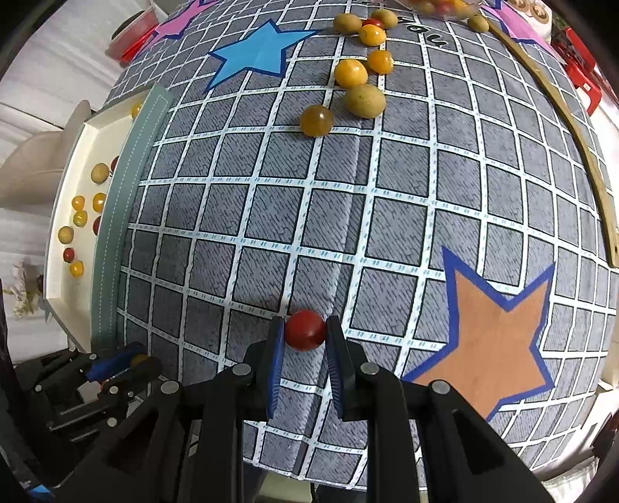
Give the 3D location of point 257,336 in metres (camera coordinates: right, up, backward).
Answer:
(-0.030, -0.046, -0.147)

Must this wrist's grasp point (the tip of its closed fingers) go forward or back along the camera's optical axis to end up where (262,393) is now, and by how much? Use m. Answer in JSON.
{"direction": "back", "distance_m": 0.062}

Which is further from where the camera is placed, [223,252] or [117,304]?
[117,304]

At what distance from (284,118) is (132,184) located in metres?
0.153

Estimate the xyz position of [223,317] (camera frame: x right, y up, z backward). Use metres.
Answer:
(-0.055, -0.036, -0.153)

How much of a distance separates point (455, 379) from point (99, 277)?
0.950 ft

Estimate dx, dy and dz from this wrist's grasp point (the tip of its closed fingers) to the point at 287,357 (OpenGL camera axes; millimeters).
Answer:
(-11, -22, -12)

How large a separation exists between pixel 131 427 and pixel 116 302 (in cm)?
19.5

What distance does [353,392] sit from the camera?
6.8 centimetres

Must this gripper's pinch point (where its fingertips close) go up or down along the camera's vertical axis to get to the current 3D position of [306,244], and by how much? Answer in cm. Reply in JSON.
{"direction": "up", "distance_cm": 4.9}

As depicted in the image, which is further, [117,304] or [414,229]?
[117,304]

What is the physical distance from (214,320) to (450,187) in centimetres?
18.0

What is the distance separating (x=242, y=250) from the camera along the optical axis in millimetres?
153

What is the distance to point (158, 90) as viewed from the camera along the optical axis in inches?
6.21

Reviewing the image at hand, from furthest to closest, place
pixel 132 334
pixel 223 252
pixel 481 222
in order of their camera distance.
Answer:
pixel 132 334 → pixel 223 252 → pixel 481 222

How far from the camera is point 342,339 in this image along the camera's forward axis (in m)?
0.095

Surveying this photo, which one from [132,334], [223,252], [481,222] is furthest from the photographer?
[132,334]

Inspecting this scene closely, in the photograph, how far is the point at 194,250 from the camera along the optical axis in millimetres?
162

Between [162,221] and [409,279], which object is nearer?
[409,279]

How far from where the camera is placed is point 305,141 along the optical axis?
0.483 ft

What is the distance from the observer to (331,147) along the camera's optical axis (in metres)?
0.142

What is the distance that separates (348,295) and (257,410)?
0.088 m

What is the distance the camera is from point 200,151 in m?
0.167

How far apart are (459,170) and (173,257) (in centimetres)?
21.5

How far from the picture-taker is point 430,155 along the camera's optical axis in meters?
0.127

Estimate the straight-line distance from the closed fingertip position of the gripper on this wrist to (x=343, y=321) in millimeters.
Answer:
23

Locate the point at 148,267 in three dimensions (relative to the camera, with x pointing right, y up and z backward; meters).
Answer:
(-0.132, -0.003, -0.173)
